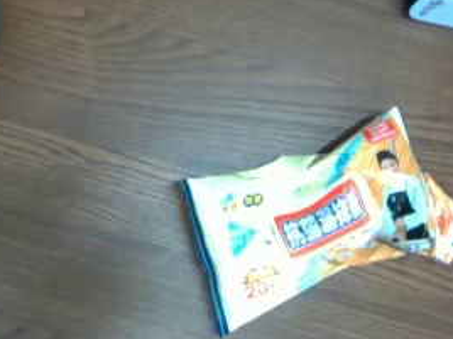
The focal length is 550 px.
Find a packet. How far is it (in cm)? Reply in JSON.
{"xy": [300, 218], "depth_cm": 47.1}
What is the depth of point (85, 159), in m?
0.495
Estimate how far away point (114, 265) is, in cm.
48.3
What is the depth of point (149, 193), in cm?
49.8
